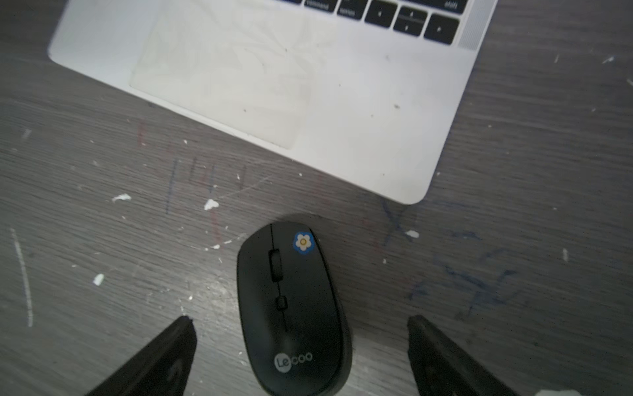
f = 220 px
Query: How far am I from the laptop located at (335,81), measured at the fingertips? Measure in centimeters. Leave out the unit.
Result: 13.5
Query: Determine whether the flower sticker located at (304,240) is within 3 cm of the end-effector fingertips.
Result: No.
Query: Determine the displacement, expressed in the gripper frame, that brings the fingertips to the black computer mouse located at (297,339). Measure in centimeters. Leave out the unit. Use signs: + is right and down and forward.
Result: (-0.4, +2.7, +1.2)
